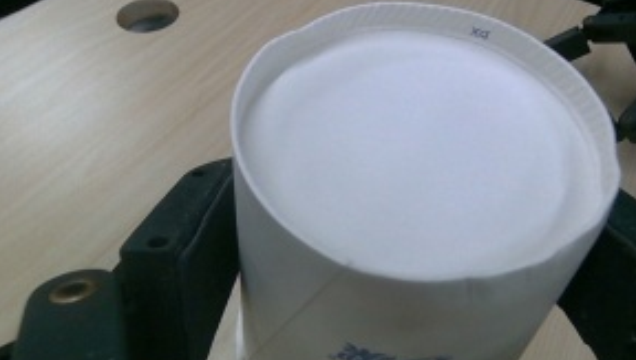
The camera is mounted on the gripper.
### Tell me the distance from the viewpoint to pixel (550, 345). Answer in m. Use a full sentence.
From the lens, pixel (550, 345) is about 0.233 m away.

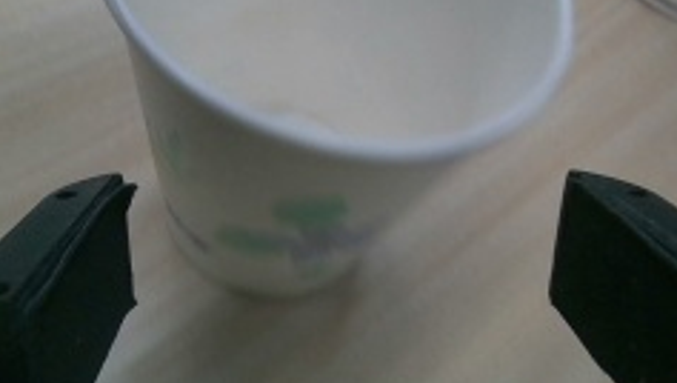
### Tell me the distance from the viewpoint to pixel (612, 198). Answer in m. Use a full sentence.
From the lens, pixel (612, 198) is about 0.089 m away.

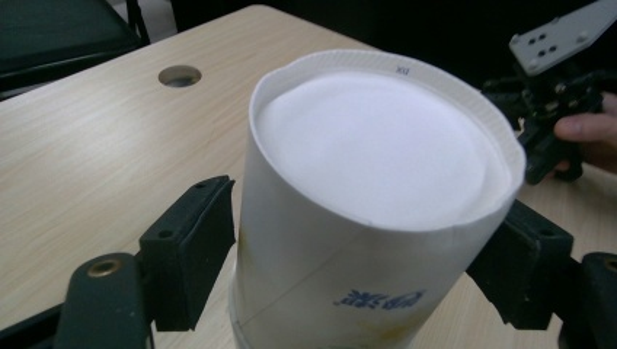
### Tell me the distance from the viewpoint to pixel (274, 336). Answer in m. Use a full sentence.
From the lens, pixel (274, 336) is about 0.079 m away.

